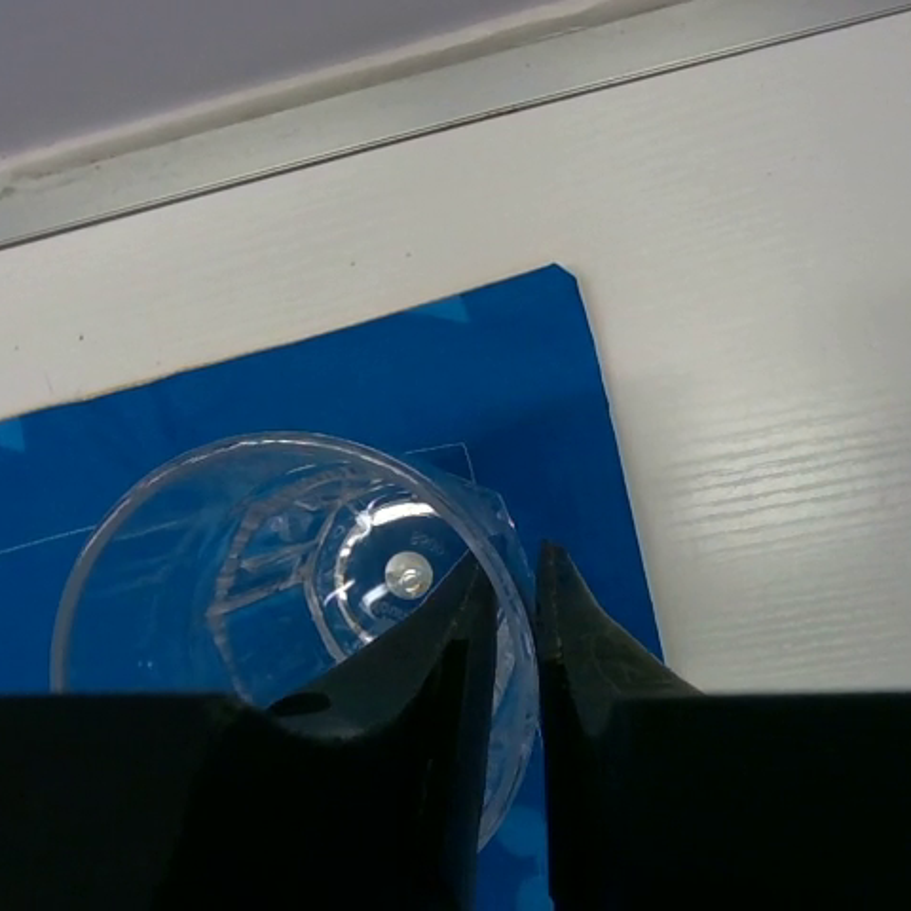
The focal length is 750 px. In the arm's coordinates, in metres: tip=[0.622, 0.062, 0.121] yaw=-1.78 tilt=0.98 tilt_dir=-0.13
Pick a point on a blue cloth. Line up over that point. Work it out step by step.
Blue cloth: pixel (479, 380)
Going straight down, the gripper lands at: (557, 552)
Error right in the picture ≈ -0.024 m
Error up in the picture ≈ 0.053 m
Picture right, in the arm's axes = (cos(yaw), sin(yaw)) = (cos(-1.78), sin(-1.78)) = (-0.208, -0.978)
Picture up, in the arm's axes = (-sin(yaw), cos(yaw)) = (0.978, -0.208)
Move = error right · picture right + error up · picture up = -0.024 · (-0.208, -0.978) + 0.053 · (0.978, -0.208) = (0.057, 0.012) m
Target = tip + move = (0.622, 0.062) + (0.057, 0.012) = (0.679, 0.074) m
Distance to move = √(0.057² + 0.012²) = 0.058 m
Lined up before the move (within 0.02 m)? 0.058 ≥ 0.02, so no
